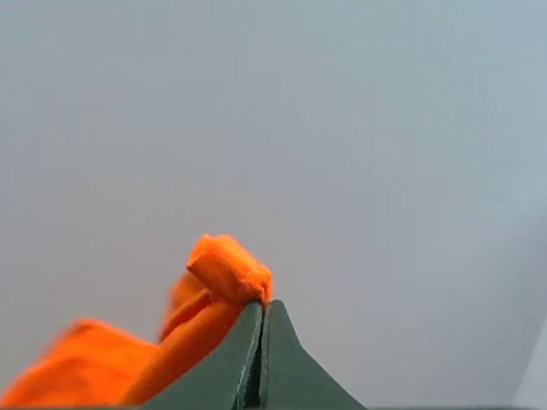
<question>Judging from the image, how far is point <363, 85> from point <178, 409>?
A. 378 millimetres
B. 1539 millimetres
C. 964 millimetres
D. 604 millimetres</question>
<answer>D</answer>
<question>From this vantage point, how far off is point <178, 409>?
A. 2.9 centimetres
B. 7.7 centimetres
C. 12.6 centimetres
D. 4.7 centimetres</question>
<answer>B</answer>
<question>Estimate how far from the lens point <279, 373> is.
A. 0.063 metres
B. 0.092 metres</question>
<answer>B</answer>
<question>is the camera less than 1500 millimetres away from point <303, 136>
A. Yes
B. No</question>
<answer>A</answer>
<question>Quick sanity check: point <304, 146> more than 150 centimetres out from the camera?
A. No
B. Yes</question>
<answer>A</answer>
